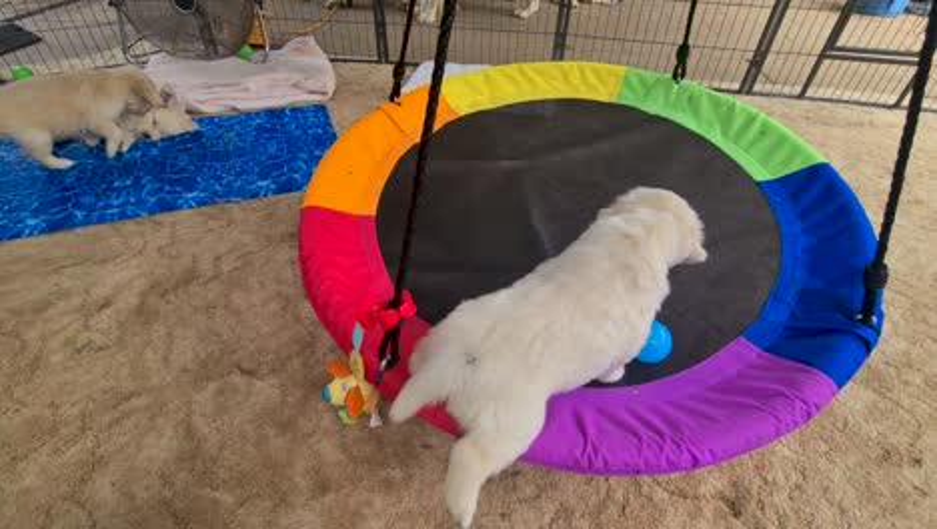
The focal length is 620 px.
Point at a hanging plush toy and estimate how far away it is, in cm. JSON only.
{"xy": [351, 387], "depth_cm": 93.6}
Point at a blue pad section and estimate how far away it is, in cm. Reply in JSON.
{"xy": [819, 275], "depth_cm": 105.1}
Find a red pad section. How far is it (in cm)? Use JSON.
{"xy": [353, 289], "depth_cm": 98.5}
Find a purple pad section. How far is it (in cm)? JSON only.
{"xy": [683, 415], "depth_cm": 85.3}
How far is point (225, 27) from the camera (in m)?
1.669
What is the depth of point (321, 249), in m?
1.033
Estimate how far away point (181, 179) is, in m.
1.480
